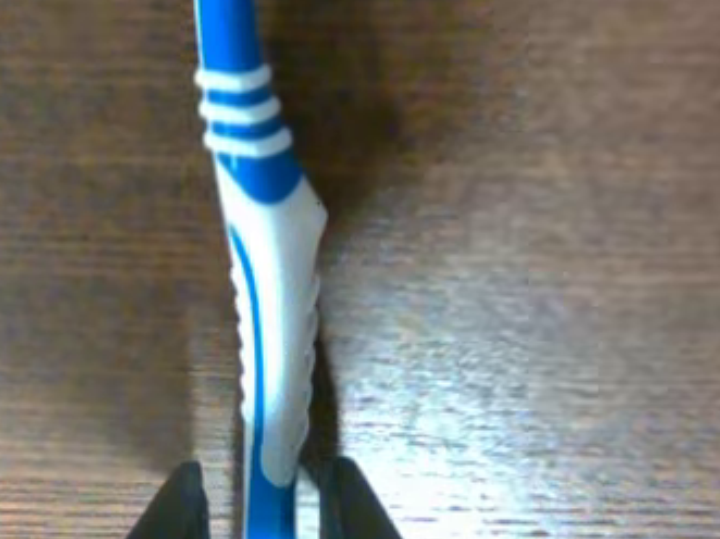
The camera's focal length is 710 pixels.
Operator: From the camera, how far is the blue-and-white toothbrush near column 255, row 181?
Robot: 0.079 m
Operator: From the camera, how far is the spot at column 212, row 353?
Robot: 0.094 m
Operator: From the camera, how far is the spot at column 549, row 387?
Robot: 0.101 m
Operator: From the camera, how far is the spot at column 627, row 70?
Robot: 0.088 m
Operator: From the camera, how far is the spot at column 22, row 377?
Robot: 0.091 m
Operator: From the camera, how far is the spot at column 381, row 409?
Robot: 0.099 m
